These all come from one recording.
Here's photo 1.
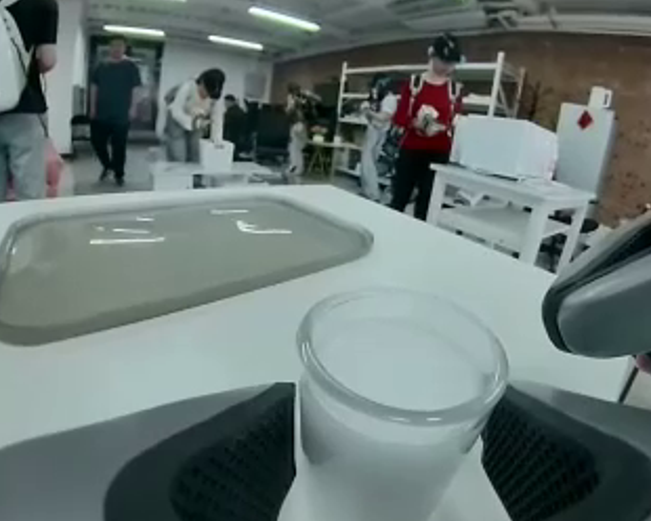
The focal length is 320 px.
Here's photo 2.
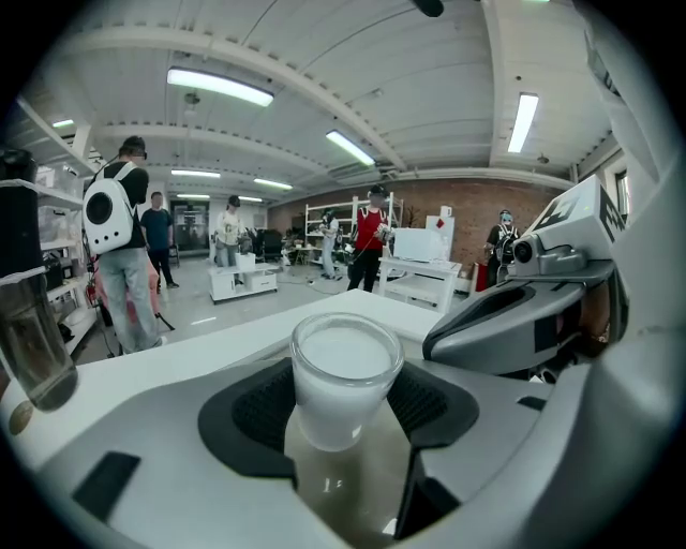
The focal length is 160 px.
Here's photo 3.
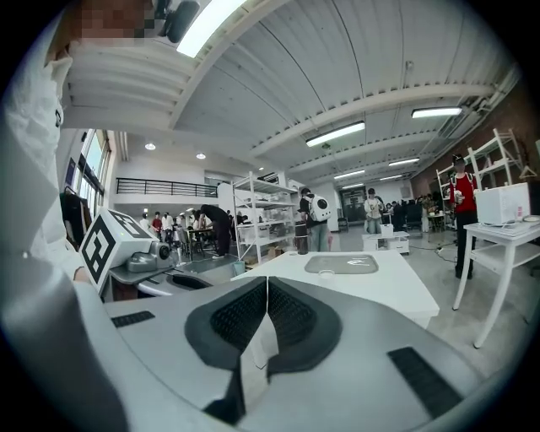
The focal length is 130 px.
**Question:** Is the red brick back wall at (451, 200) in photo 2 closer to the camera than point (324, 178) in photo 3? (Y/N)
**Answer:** Y

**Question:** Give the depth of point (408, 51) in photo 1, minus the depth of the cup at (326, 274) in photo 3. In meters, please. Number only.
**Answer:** 3.975

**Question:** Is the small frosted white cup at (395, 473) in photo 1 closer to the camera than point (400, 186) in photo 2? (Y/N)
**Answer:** Y

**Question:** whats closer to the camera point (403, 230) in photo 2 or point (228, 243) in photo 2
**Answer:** point (403, 230) in photo 2

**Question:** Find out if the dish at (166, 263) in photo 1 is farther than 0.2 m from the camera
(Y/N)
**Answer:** Y

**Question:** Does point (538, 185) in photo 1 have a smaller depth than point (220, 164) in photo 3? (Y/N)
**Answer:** Y

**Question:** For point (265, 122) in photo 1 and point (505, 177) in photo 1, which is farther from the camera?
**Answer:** point (265, 122) in photo 1

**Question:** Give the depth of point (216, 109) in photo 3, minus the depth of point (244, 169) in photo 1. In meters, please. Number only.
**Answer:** -1.227

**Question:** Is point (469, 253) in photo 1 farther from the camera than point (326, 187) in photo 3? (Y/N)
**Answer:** N

